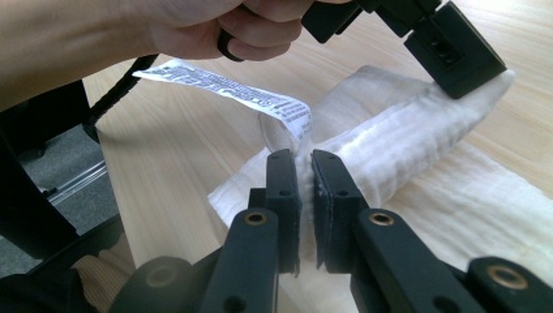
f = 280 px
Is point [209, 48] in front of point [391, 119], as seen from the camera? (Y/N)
N.
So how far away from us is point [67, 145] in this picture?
142cm.
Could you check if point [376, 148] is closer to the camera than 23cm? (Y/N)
Y.
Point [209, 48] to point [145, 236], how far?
13cm.
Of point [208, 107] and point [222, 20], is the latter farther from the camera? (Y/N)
N.
